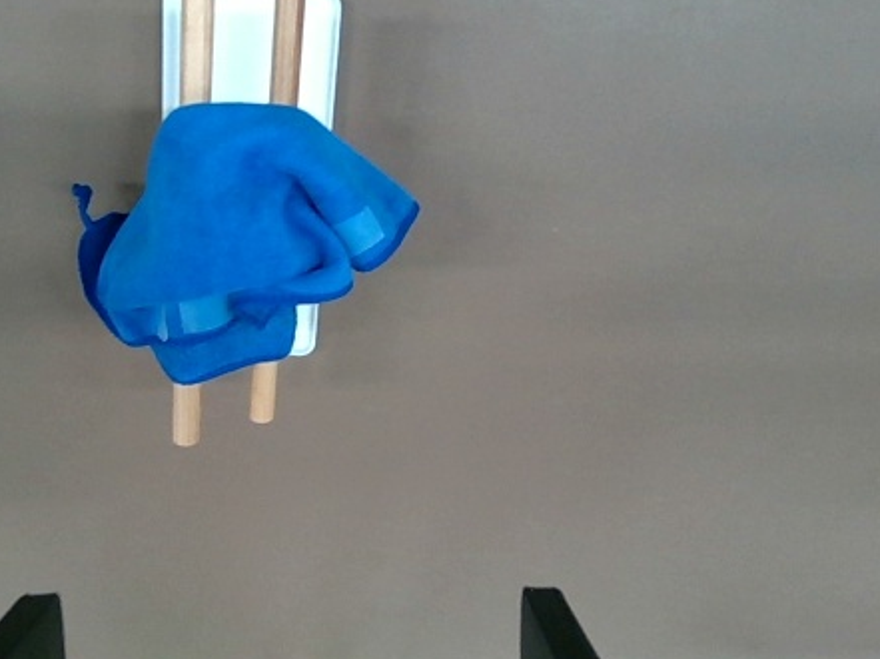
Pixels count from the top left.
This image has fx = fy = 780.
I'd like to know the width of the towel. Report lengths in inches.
Close to 4.0 in.
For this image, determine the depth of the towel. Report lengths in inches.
14.1 in.
